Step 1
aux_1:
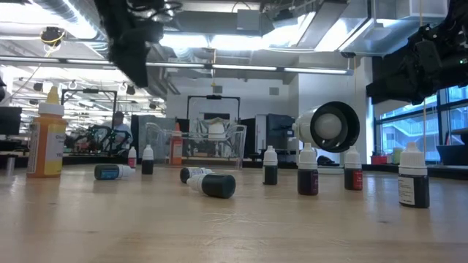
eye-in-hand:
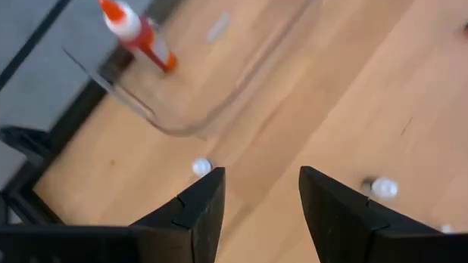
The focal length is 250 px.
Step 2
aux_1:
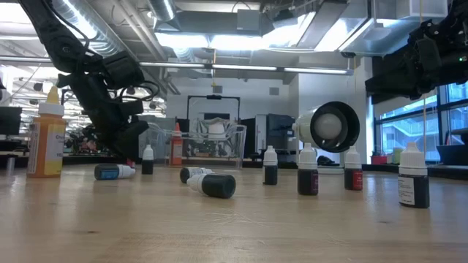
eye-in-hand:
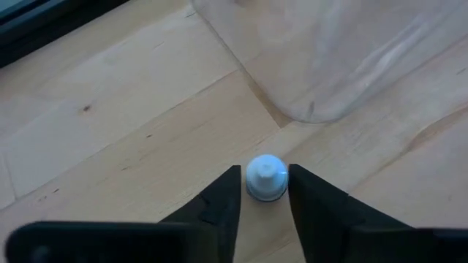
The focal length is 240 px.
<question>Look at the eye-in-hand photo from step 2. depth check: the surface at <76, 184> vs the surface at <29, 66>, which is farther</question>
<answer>surface at <29, 66></answer>
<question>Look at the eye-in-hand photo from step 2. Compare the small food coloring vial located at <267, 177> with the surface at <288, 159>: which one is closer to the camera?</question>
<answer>small food coloring vial located at <267, 177></answer>
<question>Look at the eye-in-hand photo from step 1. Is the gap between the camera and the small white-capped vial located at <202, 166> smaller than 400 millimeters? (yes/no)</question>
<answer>yes</answer>
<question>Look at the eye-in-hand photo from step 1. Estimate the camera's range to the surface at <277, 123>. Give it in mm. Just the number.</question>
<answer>290</answer>
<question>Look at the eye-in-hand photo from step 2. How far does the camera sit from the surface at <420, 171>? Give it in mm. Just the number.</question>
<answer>123</answer>
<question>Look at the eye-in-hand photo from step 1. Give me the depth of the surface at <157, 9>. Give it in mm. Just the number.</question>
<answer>326</answer>
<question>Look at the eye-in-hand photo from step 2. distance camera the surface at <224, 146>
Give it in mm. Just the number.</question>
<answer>134</answer>
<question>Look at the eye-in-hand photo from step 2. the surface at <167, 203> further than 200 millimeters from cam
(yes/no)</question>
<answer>no</answer>
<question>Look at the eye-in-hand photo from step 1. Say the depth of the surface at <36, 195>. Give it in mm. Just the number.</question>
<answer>303</answer>
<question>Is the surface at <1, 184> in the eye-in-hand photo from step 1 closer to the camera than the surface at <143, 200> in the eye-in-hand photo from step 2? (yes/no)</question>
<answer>no</answer>
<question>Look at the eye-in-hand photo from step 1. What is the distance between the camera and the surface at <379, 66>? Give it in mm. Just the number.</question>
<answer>289</answer>
